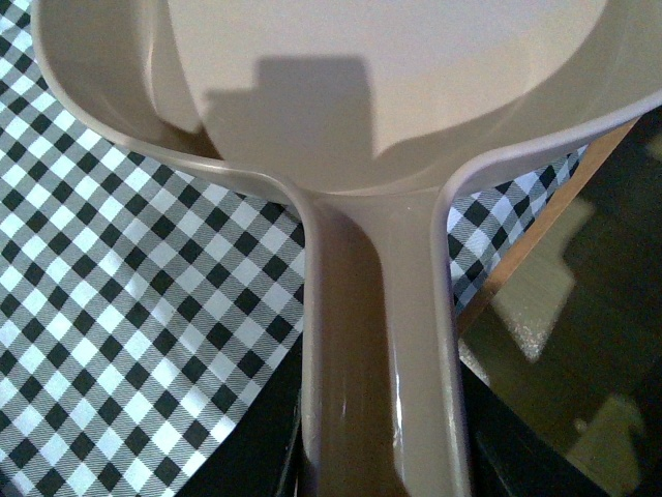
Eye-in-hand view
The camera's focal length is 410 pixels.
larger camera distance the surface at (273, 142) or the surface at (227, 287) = The surface at (227, 287)
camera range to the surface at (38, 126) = 233 mm
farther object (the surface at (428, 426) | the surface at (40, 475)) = The surface at (40, 475)
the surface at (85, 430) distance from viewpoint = 195 mm
